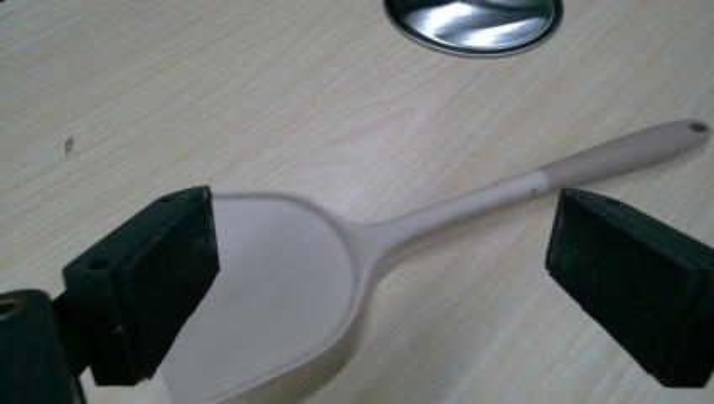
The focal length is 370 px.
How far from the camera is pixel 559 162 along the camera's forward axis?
0.212 metres

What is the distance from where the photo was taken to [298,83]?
27.0 centimetres

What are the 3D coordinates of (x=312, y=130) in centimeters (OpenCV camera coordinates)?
(-3.0, -4.9, 24.7)

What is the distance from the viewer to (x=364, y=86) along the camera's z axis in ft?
0.874

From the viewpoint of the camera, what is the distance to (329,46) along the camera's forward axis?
0.951ft

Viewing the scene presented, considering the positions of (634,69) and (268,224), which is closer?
(268,224)

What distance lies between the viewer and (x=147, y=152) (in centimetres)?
24.2

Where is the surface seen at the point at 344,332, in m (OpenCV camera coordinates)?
(-0.006, 0.061, 0.170)

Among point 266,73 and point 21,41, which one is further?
point 21,41

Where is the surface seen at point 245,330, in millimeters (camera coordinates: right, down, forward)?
(-56, 64, 182)

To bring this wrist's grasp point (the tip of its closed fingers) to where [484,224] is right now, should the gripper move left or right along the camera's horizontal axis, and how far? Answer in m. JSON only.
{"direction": "right", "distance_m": 0.063}

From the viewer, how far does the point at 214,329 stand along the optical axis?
0.183 meters

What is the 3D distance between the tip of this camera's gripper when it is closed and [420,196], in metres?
0.112

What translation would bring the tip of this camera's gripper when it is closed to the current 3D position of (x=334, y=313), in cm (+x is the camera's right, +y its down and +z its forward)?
(-2.1, 5.4, 7.1)

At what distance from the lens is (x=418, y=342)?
17.8 cm

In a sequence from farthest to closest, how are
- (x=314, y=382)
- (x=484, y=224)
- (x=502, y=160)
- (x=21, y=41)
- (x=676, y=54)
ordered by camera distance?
(x=21, y=41)
(x=676, y=54)
(x=502, y=160)
(x=484, y=224)
(x=314, y=382)

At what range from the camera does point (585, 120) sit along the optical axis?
246 millimetres

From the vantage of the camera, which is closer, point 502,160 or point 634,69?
point 502,160

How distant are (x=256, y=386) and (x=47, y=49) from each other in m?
0.320

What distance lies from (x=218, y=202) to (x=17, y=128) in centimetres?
16.7

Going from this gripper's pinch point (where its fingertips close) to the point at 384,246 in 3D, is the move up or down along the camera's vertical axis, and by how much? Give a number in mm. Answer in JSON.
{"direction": "down", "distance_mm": 22}

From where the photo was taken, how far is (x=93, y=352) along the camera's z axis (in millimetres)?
65

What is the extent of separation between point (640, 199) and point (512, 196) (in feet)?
0.261

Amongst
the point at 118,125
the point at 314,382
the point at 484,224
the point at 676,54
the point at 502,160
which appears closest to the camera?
the point at 314,382

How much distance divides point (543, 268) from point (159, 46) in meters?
0.323

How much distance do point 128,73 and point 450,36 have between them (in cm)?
25.2

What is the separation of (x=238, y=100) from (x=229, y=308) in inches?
5.93
